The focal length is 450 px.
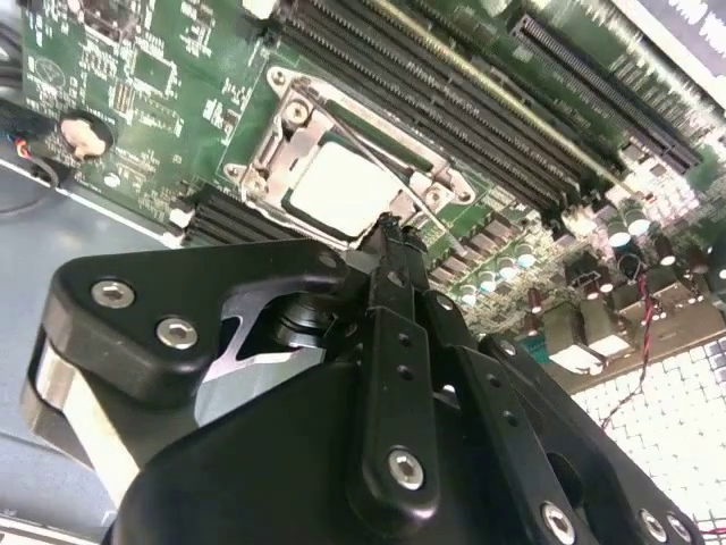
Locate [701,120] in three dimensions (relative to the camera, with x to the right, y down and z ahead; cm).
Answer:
(12.5, -5.5, 16.3)

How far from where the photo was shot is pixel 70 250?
0.725 ft

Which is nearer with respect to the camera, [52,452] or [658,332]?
[52,452]

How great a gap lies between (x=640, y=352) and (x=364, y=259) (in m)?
0.169

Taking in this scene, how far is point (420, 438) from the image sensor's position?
0.069 m

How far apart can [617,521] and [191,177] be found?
21.4 cm

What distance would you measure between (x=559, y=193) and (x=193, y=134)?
0.163m

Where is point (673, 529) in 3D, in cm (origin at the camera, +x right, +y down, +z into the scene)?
(5.4, 4.5, 7.7)

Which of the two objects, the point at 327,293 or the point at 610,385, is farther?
the point at 610,385

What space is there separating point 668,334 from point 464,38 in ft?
0.546

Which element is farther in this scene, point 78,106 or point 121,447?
point 78,106

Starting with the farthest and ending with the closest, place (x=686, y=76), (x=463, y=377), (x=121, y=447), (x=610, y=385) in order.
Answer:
(x=610, y=385), (x=686, y=76), (x=463, y=377), (x=121, y=447)

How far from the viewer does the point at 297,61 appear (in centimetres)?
17.1

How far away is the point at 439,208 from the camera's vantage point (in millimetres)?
206

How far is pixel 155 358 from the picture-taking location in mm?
65

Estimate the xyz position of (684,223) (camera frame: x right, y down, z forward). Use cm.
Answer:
(14.3, -2.1, 19.6)

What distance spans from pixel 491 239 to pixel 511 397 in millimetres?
138

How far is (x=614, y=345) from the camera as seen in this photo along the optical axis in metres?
0.223

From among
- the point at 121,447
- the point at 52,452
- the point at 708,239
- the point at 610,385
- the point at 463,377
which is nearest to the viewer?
the point at 121,447

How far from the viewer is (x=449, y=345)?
0.104m

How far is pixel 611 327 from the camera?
221 millimetres

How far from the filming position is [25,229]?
0.215 metres
